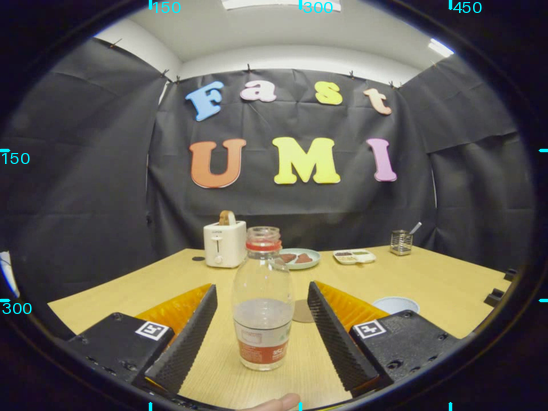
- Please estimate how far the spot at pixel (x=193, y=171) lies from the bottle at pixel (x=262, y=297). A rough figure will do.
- Estimated: 95 cm.
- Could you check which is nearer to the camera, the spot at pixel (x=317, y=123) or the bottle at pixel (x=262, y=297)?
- The bottle at pixel (x=262, y=297) is closest.
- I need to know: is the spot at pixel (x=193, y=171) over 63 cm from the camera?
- Yes.
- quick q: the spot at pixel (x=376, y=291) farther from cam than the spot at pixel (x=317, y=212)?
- No.
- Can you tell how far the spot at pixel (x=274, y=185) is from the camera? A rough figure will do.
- Around 92 cm.
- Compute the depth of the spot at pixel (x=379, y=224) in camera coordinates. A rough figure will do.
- I'd estimate 90 cm.
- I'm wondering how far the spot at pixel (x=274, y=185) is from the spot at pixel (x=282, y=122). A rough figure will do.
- My estimate is 44 cm.
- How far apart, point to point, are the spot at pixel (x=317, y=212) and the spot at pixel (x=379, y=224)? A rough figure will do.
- Close to 37 cm.
